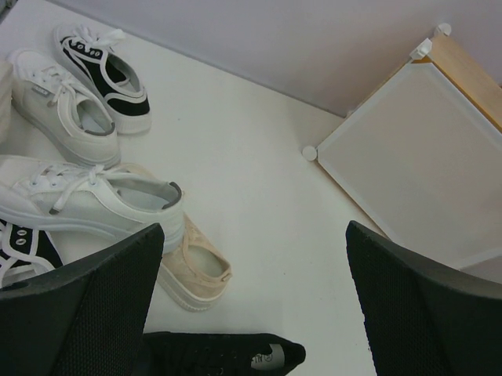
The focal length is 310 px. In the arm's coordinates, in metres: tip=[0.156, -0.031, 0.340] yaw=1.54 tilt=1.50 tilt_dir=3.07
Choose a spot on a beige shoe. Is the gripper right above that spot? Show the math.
Beige shoe: at (194, 276)
Spot straight below the gripper: (136, 335)
Offset right in the image ≈ 0.048 m
Offset up in the image ≈ 0.065 m
Image right, in the arm's axes = (cos(yaw), sin(yaw)) = (cos(1.54), sin(1.54)) = (0.031, 1.000)
Image up, in the arm's axes = (-sin(yaw), cos(yaw)) = (-1.000, 0.031)
Move = offset right × image right + offset up × image up = 0.048 × (0.031, 1.000) + 0.065 × (-1.000, 0.031) = (-0.064, 0.050) m
Goal = tip + move = (0.156, -0.031) + (-0.064, 0.050) = (0.092, 0.019) m
Distance to move = √((-0.064)² + 0.050²) = 0.081 m
Lined up (within 0.02 m)? 0.081 ≥ 0.02, so no
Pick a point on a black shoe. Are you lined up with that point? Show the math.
Black shoe: at (182, 354)
Spot straight below the gripper: (136, 335)
Offset right in the image ≈ 0.051 m
Offset up in the image ≈ -0.024 m
Image right, in the arm's axes = (cos(yaw), sin(yaw)) = (cos(1.54), sin(1.54)) = (0.031, 1.000)
Image up, in the arm's axes = (-sin(yaw), cos(yaw)) = (-1.000, 0.031)
Move = offset right × image right + offset up × image up = 0.051 × (0.031, 1.000) + (-0.024) × (-1.000, 0.031) = (0.026, 0.050) m
Goal = tip + move = (0.156, -0.031) + (0.026, 0.050) = (0.182, 0.019) m
Distance to move = √(0.026² + 0.050²) = 0.056 m
Lined up (within 0.02 m)? 0.056 ≥ 0.02, so no
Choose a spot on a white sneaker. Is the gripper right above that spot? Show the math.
White sneaker: at (49, 97)
Spot straight below the gripper: (136, 335)
Offset right in the image ≈ -0.193 m
Offset up in the image ≈ 0.288 m
Image right, in the arm's axes = (cos(yaw), sin(yaw)) = (cos(1.54), sin(1.54)) = (0.031, 1.000)
Image up, in the arm's axes = (-sin(yaw), cos(yaw)) = (-1.000, 0.031)
Move = offset right × image right + offset up × image up = -0.193 × (0.031, 1.000) + 0.288 × (-1.000, 0.031) = (-0.294, -0.184) m
Goal = tip + move = (0.156, -0.031) + (-0.294, -0.184) = (-0.138, -0.215) m
Distance to move = √((-0.294)² + (-0.184)²) = 0.347 m
Lined up (within 0.02 m)? 0.347 ≥ 0.02, so no
